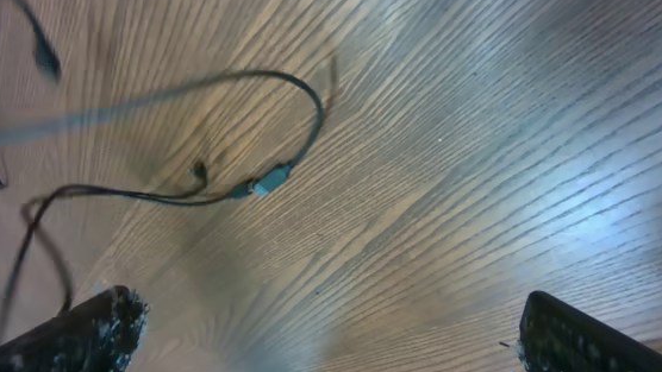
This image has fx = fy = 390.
how much distance between gripper fingers and the small connector located at column 276, row 176
In metres, please.
0.239 m.
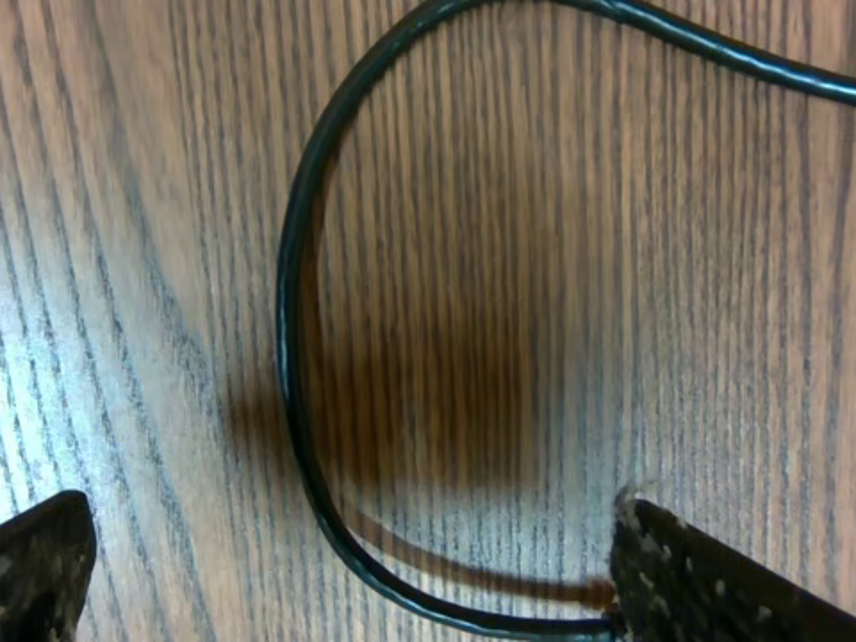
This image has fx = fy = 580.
how much distance between gripper fingers and the curved stretch located at column 776, row 70
In metres, please.
0.121 m.
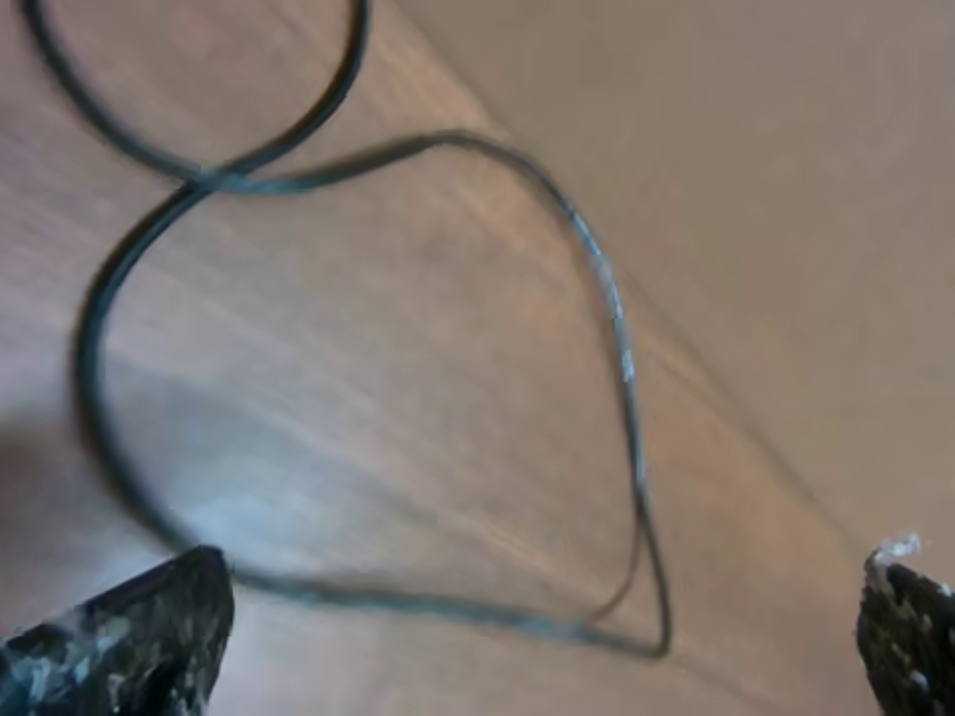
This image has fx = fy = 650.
how much distance between gripper fingers and the curved stretch located at column 229, row 178
In metres, please.
0.170 m.
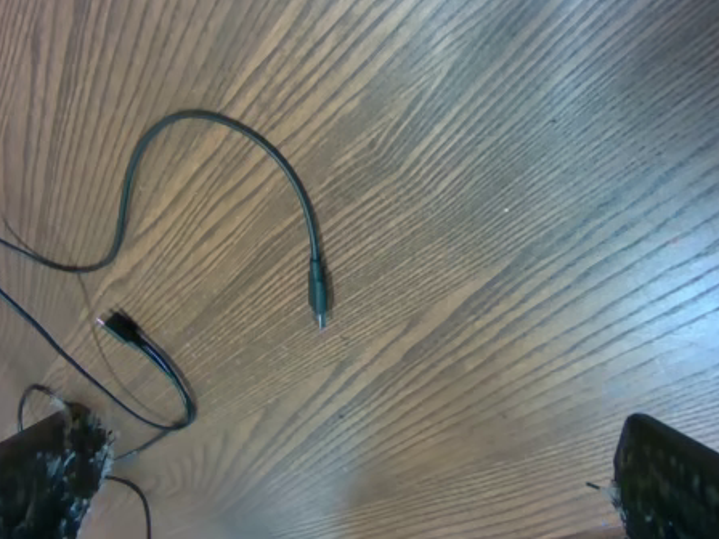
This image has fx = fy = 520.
how much distance between gripper fingers and the small connector located at column 119, row 324
In metres, please.
0.410 m.
